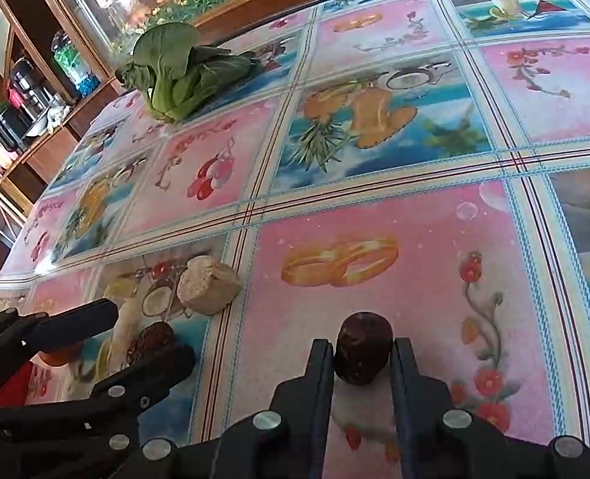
Is the camera closer to the spot at pixel (x=552, y=129) than to the spot at pixel (x=117, y=217)?
=> Yes
how far away is the spot at pixel (x=283, y=131) from the spot at pixel (x=552, y=129)
Report lengths in centimeters. A rough figure will do. Answer in a sentence.
=> I get 17 centimeters.
I need the actual distance from the spot at pixel (x=478, y=36) to the spot at pixel (x=293, y=80), not the on-screen one. Report lengths in centimeters. A rough figure will do. Answer in a sentence.
=> I get 16 centimeters.
Range to the spot at pixel (x=293, y=80), in centimeters? A rough figure will do. Answer in a sentence.
=> It's 30 centimeters away.
What distance is the spot at pixel (x=478, y=36) from the camera at, in centimeters? A rough figure will do. Tell me briefly.
=> Roughly 23 centimeters from the viewpoint.
Who is nearer to the camera, the spot at pixel (x=581, y=282) or the spot at pixel (x=283, y=131)? Answer in a sentence.
=> That's the spot at pixel (x=581, y=282).
What's the depth of the spot at pixel (x=347, y=1) in this frame, in centimeters? A rough figure will do. Tell me briefly.
=> Roughly 37 centimeters from the viewpoint.
